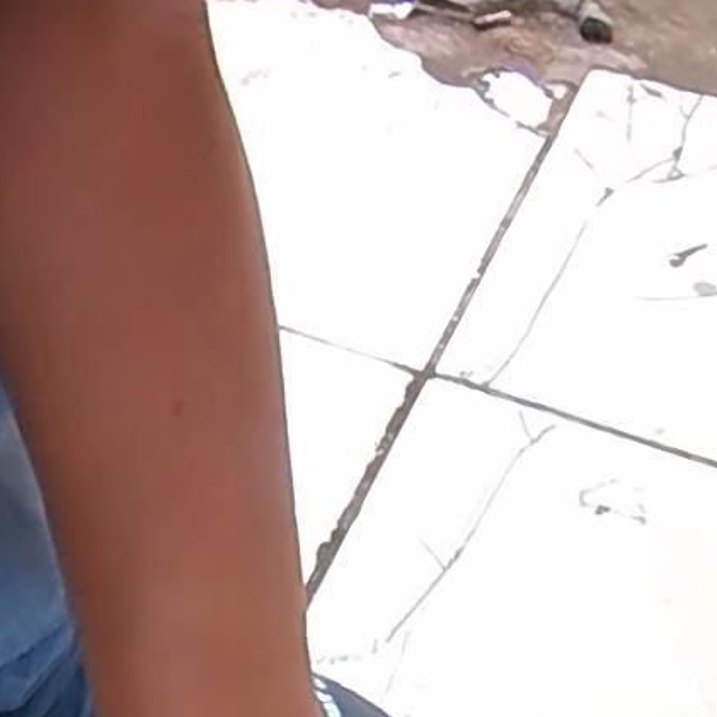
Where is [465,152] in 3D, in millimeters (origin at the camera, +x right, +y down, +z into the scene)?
(82, -157, 755)

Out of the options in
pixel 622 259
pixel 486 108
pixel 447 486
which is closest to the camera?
pixel 447 486

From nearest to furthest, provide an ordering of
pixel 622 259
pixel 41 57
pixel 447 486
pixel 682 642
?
1. pixel 41 57
2. pixel 682 642
3. pixel 447 486
4. pixel 622 259

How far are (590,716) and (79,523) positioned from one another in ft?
0.997

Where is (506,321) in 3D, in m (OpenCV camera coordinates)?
(0.092, -0.023, 0.618)

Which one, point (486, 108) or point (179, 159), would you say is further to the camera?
point (486, 108)

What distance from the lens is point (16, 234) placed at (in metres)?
0.224

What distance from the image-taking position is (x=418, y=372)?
59.9 cm

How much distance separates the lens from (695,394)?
56.6 cm

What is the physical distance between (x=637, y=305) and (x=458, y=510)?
0.194 m

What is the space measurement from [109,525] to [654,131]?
2.060 feet

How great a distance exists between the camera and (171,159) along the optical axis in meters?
0.223

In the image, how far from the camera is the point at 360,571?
1.654 ft

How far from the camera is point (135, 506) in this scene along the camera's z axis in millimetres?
228

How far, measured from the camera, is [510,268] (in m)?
0.653

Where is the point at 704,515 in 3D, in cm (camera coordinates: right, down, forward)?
(18.3, 8.3, 52.1)

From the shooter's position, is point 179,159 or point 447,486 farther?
point 447,486

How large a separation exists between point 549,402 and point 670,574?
0.122 m

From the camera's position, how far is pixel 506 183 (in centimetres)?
72.2

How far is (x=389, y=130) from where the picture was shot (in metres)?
0.778

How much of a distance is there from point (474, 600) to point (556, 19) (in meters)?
0.548

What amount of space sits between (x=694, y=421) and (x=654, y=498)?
0.190ft
